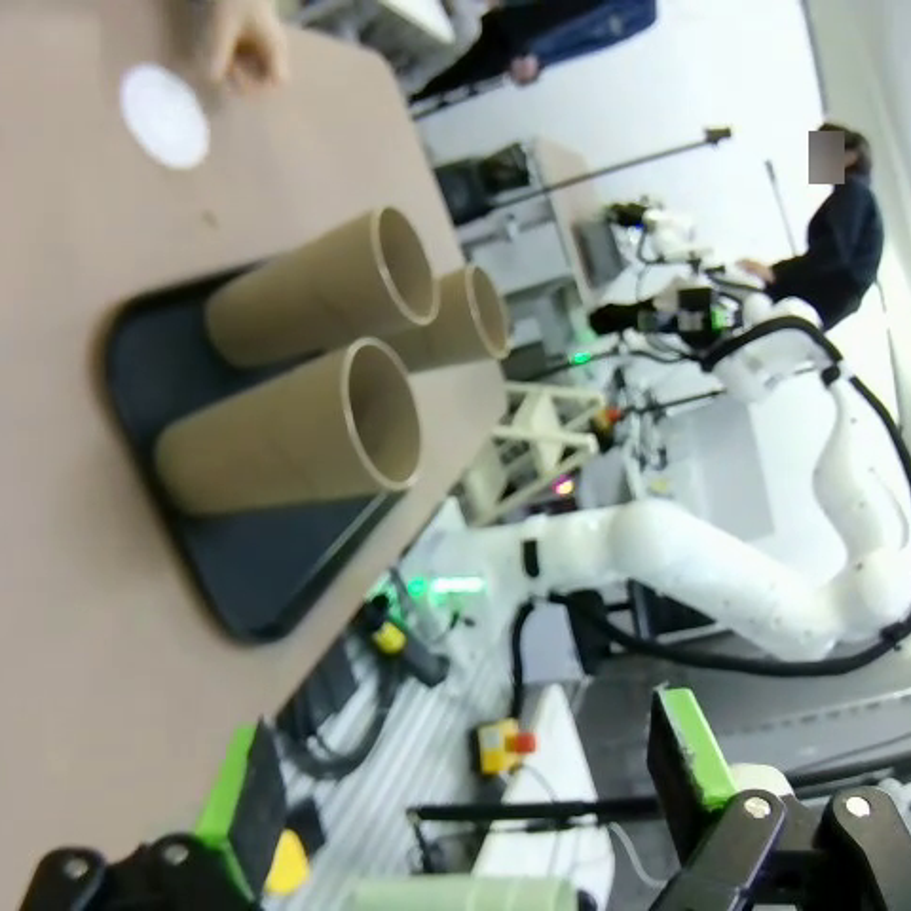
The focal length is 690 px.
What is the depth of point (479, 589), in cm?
99.0
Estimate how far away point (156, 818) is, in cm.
36.7
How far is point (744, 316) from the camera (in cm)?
94.0
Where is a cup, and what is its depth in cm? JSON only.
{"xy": [359, 283], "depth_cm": 42.5}
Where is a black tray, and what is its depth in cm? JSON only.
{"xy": [262, 564], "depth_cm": 50.8}
